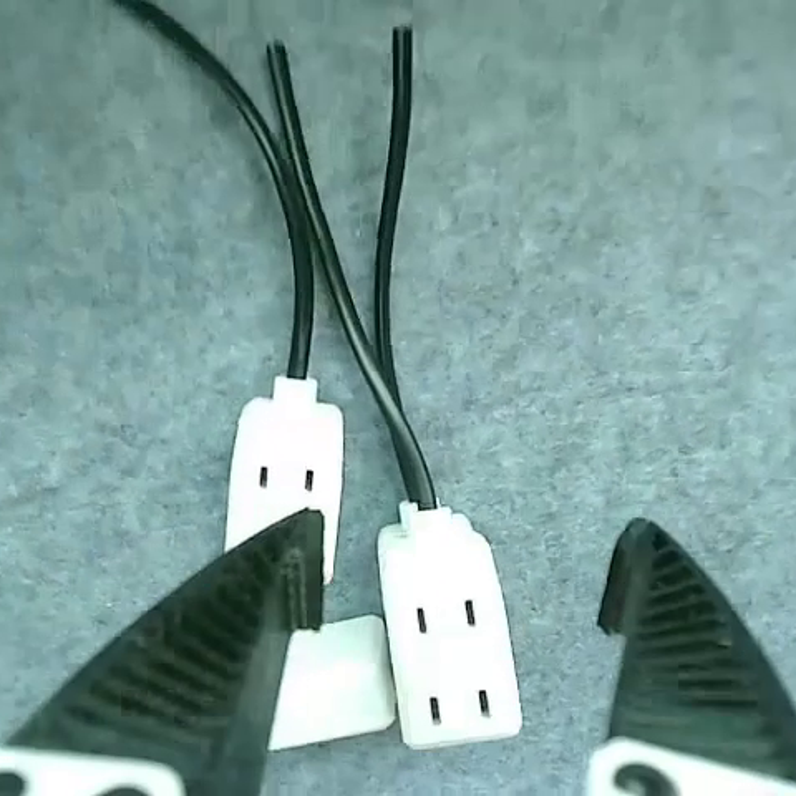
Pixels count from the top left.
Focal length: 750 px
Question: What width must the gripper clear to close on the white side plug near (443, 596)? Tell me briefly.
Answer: About 32mm across.

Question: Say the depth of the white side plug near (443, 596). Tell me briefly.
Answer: 202mm.

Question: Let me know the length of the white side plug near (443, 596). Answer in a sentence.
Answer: I'd say 60mm.

